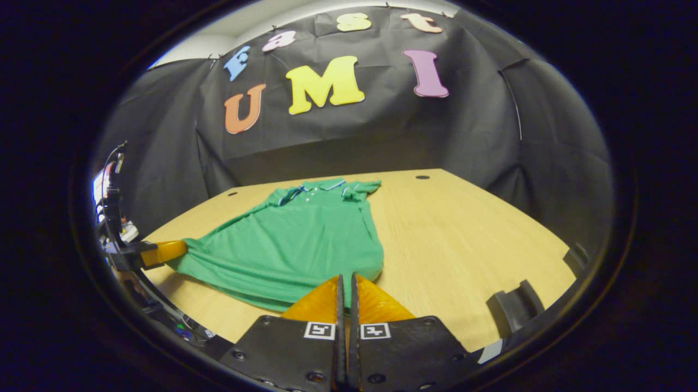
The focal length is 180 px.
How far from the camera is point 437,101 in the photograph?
21.43 inches

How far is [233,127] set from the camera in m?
0.71

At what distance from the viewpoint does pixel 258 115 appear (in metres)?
0.69

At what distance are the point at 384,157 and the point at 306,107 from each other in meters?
0.43

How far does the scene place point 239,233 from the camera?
341 mm

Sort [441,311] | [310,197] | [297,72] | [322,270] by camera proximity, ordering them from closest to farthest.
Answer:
[441,311]
[322,270]
[310,197]
[297,72]

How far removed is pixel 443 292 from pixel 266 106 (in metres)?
0.98

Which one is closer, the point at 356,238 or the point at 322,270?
the point at 322,270

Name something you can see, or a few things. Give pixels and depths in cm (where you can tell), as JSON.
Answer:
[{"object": "shirt", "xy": [294, 240], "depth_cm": 30.9}, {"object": "table", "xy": [464, 234], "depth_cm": 25.6}, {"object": "black bracket", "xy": [516, 311]}]

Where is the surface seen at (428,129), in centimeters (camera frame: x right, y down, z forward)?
(32.5, -33.7, 61.7)

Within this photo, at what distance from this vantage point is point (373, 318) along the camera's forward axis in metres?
0.08

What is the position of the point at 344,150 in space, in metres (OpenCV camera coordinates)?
(-0.024, -0.241, 0.710)

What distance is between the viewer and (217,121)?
700 mm

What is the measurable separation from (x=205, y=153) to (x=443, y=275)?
4.066 feet

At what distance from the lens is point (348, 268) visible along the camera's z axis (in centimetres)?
22.7

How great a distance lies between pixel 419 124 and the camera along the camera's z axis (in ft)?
2.01

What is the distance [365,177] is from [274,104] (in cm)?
60.4

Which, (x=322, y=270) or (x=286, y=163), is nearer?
(x=322, y=270)
